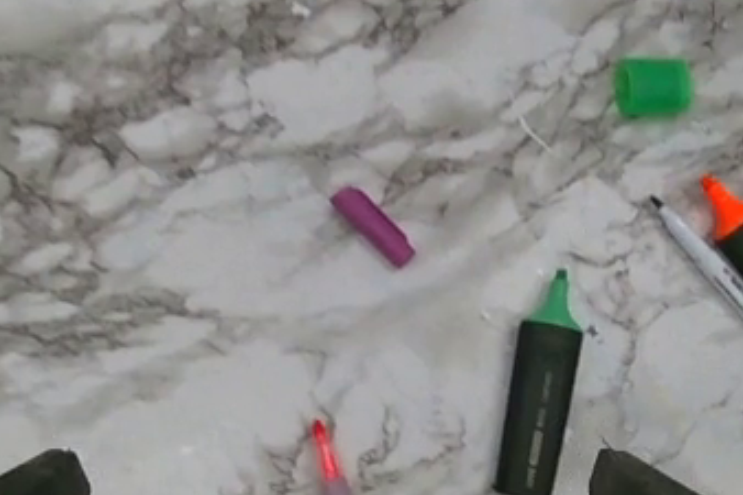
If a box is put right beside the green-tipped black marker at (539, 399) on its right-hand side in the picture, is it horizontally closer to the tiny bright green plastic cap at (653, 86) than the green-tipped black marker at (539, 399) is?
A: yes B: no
A

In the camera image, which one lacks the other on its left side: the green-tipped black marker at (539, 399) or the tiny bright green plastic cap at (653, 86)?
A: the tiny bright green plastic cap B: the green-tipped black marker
B

